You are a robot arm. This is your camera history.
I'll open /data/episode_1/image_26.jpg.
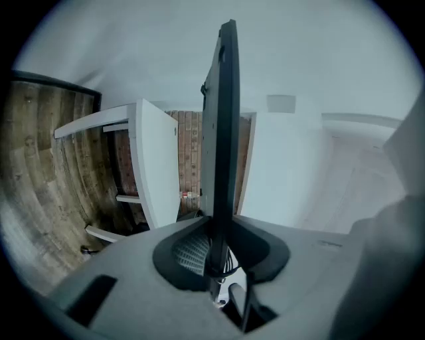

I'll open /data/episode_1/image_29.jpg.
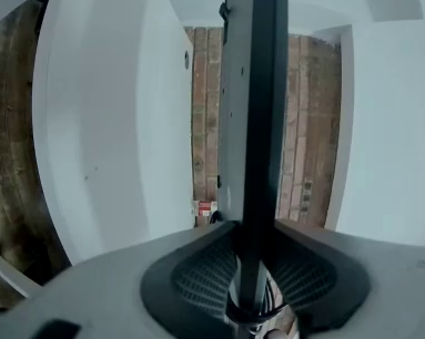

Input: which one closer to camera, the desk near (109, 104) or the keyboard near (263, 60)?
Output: the keyboard
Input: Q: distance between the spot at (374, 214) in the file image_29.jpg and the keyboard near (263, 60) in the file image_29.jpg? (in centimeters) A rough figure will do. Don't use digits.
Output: one hundred four centimetres
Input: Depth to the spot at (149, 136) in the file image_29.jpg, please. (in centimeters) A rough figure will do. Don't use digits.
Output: thirty-seven centimetres
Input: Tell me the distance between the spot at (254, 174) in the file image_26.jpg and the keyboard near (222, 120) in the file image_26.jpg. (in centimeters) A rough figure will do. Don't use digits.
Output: one hundred centimetres
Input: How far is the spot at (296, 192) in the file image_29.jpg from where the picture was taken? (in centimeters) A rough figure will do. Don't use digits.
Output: eighty-one centimetres
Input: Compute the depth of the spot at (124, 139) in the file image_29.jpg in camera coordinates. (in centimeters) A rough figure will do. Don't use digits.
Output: twenty-eight centimetres
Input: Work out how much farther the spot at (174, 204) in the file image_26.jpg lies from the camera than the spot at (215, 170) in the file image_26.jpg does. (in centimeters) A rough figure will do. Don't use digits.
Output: seventy-five centimetres
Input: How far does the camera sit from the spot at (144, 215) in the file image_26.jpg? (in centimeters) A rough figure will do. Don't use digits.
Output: one hundred three centimetres
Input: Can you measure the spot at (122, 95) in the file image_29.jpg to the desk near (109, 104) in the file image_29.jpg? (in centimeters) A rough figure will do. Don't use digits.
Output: four centimetres
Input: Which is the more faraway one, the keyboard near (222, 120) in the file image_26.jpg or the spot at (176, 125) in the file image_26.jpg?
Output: the spot at (176, 125) in the file image_26.jpg
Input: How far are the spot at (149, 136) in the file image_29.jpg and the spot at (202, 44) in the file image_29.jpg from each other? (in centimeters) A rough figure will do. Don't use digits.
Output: fifty-six centimetres
